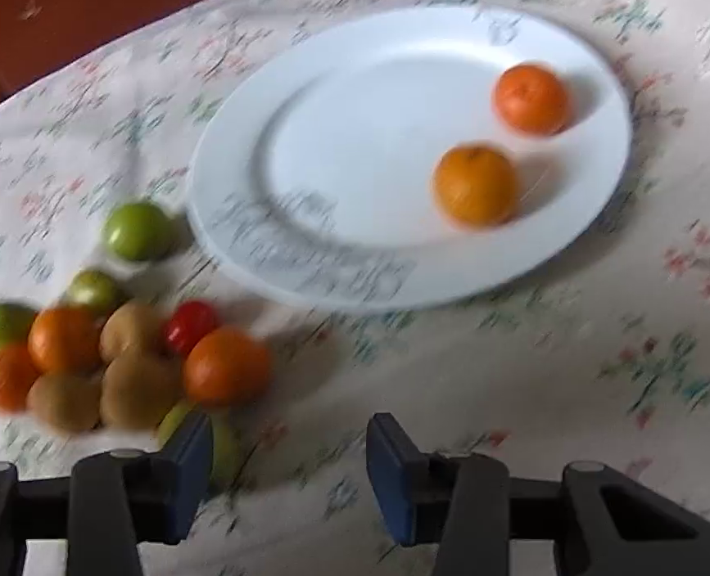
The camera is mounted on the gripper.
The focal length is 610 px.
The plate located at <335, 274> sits 9.1 inches from the camera.
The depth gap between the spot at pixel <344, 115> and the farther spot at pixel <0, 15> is 2.7 inches.
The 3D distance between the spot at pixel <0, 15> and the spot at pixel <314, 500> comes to 16.1 inches.
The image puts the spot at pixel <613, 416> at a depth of 7.1 inches.
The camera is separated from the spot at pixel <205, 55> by 14.7 inches.
